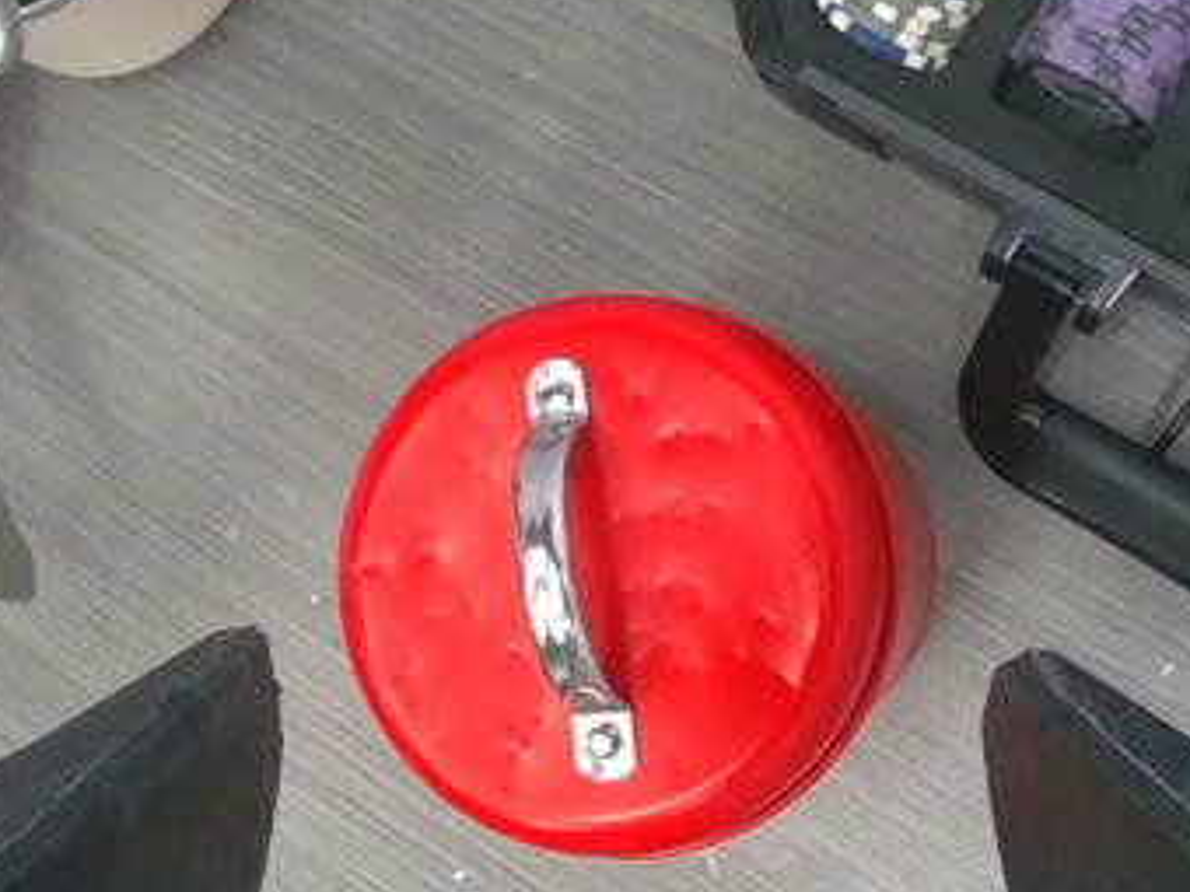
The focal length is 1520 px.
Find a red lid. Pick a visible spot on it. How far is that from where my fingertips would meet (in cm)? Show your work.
Where the fingertips would meet: pixel (626, 682), depth ≈ 14.9 cm
Red lid: pixel (722, 487), depth ≈ 27.3 cm
Ahead = object depth - fingertip depth = 27.3 - 14.9 = 12.4 cm
Right of the fingertips ≈ 1.5 cm
Down from the fingertips ≈ -2.0 cm
Straight-line distance = sqrt(ahead^2 + right^2 + down^2) = sqrt(12.4^2 + 1.5^2 + (-2.0)^2) = 12.6 cm
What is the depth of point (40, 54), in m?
0.461
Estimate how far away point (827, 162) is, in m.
0.432
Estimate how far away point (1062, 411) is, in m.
0.391
